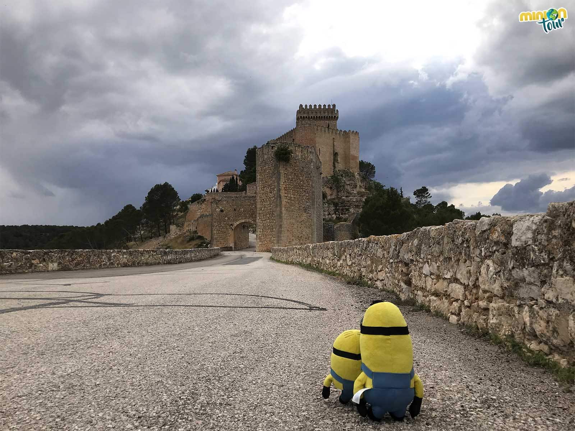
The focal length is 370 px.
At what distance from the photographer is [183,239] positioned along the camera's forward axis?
5484 centimetres

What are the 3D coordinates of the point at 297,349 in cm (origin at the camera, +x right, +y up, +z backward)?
(10, -125, -347)

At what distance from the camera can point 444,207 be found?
4497 cm

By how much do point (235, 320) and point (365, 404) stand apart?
8.62 ft

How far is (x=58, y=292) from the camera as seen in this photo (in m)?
7.29

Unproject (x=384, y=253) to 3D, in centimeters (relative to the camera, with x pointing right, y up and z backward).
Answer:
(188, -73, -719)

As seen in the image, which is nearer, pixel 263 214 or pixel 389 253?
pixel 389 253

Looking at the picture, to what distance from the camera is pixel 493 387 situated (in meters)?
2.64

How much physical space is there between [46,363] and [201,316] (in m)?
1.99

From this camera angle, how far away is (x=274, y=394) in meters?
2.46

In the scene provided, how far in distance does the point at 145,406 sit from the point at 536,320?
9.83ft

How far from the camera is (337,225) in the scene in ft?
148

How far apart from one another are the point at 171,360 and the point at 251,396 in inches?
36.8

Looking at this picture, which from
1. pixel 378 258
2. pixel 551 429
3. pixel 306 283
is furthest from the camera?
pixel 306 283

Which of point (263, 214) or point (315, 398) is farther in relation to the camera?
point (263, 214)

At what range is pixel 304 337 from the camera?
3.94 m

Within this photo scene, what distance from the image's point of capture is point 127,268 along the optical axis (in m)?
15.7

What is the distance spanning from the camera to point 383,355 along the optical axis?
7.02 feet

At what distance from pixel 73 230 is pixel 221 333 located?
204 feet

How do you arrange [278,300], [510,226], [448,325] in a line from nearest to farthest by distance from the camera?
[510,226] < [448,325] < [278,300]

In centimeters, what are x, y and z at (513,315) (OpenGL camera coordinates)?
(202, -90, -334)

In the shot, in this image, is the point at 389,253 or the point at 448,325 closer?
the point at 448,325

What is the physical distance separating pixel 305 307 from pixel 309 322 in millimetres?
1096
